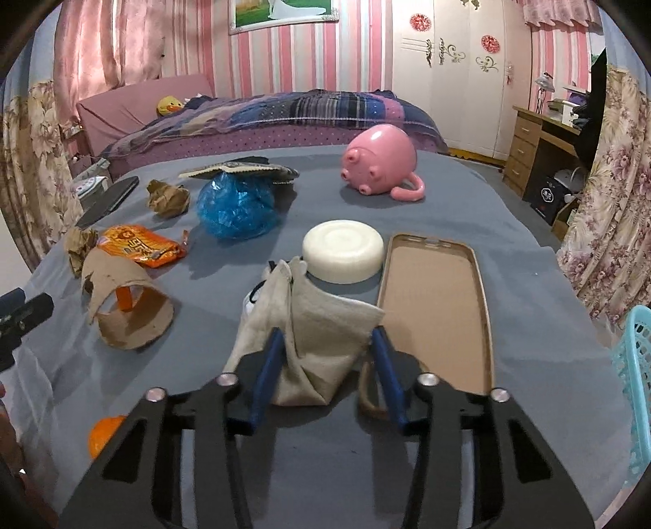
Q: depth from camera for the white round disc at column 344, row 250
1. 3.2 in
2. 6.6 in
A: 2
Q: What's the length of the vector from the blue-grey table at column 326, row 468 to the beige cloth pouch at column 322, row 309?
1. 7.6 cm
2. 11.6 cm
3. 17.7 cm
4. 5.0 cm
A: 1
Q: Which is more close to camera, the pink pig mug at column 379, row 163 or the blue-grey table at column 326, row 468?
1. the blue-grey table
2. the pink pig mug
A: 1
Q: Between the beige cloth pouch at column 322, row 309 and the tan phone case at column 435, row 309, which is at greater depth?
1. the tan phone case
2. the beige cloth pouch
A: 1
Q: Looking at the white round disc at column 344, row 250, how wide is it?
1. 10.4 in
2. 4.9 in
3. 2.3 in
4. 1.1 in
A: 3
